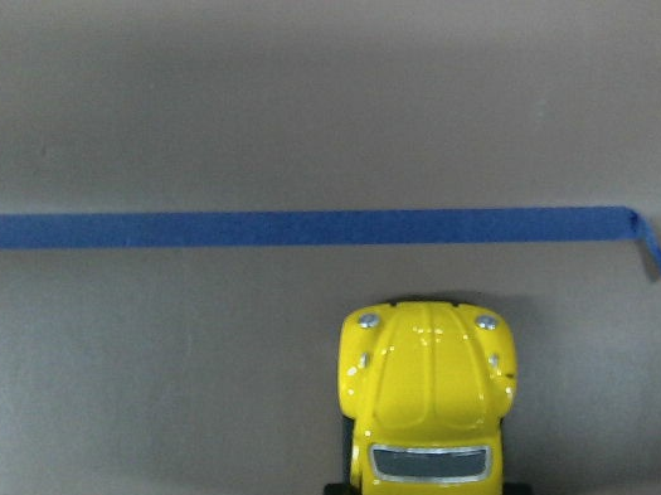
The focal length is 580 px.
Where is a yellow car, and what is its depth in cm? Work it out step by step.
Location: (424, 403)
Opposite edges: (350, 452), (502, 452)
Size in pixels = 502 - 350 = 152 px
Real size ≈ 3.8 cm
Distance = focal length × real size / size in pixels = 580 × 3.8 / 152 = 14.5 cm
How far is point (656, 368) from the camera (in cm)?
17.9
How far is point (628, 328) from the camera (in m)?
0.18
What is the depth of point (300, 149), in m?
0.17
